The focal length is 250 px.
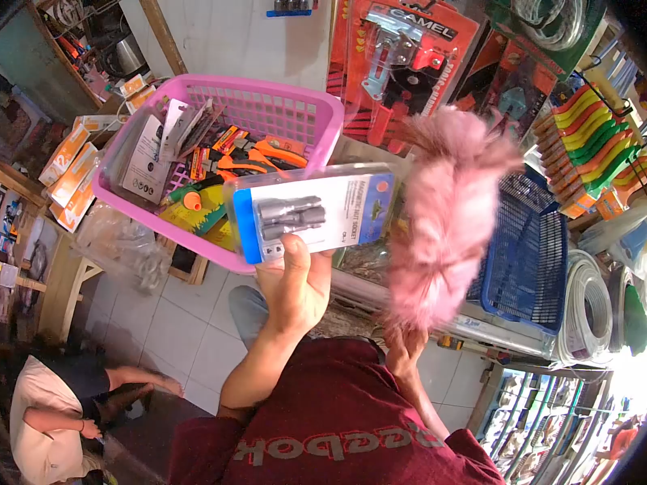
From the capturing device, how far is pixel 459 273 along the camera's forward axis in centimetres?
21.3

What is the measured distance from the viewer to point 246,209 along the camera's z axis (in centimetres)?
16.3

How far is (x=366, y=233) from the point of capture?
21.7 cm

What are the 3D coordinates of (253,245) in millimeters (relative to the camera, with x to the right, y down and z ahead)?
(-52, 2, 181)

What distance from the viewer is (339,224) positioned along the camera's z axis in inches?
7.95

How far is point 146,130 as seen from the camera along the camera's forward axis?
0.33 metres

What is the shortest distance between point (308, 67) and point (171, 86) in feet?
1.02

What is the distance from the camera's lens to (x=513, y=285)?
422mm

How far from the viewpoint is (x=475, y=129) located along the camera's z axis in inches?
5.51

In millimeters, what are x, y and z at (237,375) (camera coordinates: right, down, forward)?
(-112, 180, 283)

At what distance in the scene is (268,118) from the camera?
17.14 inches

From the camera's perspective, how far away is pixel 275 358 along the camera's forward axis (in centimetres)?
25.1

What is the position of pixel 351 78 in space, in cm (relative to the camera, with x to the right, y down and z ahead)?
(3.5, -18.8, 23.9)
